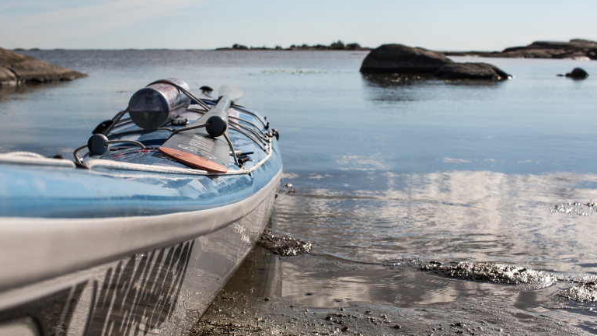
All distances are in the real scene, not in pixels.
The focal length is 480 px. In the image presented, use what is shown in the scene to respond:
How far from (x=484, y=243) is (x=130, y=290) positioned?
417cm

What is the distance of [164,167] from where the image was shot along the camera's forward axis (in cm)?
240

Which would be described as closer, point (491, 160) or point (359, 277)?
point (359, 277)

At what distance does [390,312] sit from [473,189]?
4.10 metres

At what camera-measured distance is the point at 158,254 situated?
208 centimetres

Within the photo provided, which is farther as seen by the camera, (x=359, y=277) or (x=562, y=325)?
(x=359, y=277)

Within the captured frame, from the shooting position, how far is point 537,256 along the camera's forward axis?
4.78 meters

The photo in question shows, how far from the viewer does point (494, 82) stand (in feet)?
109

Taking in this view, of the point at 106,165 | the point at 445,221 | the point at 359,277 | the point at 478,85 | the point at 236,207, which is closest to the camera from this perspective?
the point at 106,165

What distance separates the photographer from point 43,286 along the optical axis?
4.56 ft

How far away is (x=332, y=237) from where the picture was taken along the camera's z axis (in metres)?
5.30

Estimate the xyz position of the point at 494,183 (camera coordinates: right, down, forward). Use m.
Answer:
(3.07, 0.24, 7.54)

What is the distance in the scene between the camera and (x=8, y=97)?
58.3 ft

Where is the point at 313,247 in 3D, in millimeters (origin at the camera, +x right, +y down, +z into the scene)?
(159, 840, 5021)

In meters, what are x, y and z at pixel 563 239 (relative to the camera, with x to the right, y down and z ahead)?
(2.87, 0.78, 5.20)

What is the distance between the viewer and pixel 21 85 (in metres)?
23.9

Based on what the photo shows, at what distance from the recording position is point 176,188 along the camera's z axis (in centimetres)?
227

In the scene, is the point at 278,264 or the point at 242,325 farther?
the point at 278,264

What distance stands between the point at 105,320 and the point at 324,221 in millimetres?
4121

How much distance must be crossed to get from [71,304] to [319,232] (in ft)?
13.1

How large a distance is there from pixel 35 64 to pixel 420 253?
27671mm

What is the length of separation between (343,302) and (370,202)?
9.32 ft

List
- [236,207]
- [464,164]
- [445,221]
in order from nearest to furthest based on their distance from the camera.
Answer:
[236,207], [445,221], [464,164]
